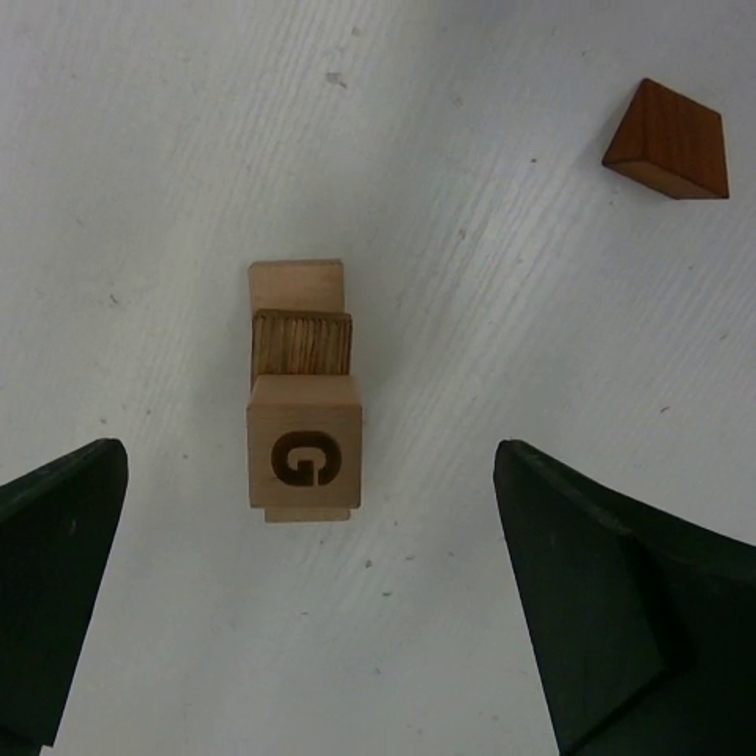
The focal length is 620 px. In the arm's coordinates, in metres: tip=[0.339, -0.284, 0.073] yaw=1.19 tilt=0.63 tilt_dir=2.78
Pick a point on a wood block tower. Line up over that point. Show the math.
Wood block tower: at (301, 392)
Going straight down, the gripper lands at: (306, 466)
Offset right in the image ≈ -0.002 m
Offset up in the image ≈ 0.018 m
Image right, in the arm's axes = (cos(yaw), sin(yaw)) = (cos(1.19), sin(1.19)) = (0.372, 0.928)
Image up, in the arm's axes = (-sin(yaw), cos(yaw)) = (-0.928, 0.372)
Move = offset right * image right + offset up * image up = -0.002 * (0.372, 0.928) + 0.018 * (-0.928, 0.372) = (-0.017, 0.005) m
New position = tip + move = (0.339, -0.284) + (-0.017, 0.005) = (0.322, -0.279) m
Length of the move = sqrt((-0.017)^2 + 0.005^2) = 0.018 m
Lined up to begin with (within 0.02 m)? 0.018 < 0.02, so yes
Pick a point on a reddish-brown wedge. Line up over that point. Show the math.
Reddish-brown wedge: at (670, 142)
Going straight down, the gripper lands at: (306, 466)
Offset right in the image ≈ 0.111 m
Offset up in the image ≈ 0.090 m
Image right, in the arm's axes = (cos(yaw), sin(yaw)) = (cos(1.19), sin(1.19)) = (0.372, 0.928)
Image up, in the arm's axes = (-sin(yaw), cos(yaw)) = (-0.928, 0.372)
Move = offset right * image right + offset up * image up = 0.111 * (0.372, 0.928) + 0.090 * (-0.928, 0.372) = (-0.042, 0.136) m
New position = tip + move = (0.339, -0.284) + (-0.042, 0.136) = (0.297, -0.148) m
Length of the move = sqrt((-0.042)^2 + 0.136^2) = 0.142 m
Lined up to begin with (within 0.02 m)? 0.142 >= 0.02, so no
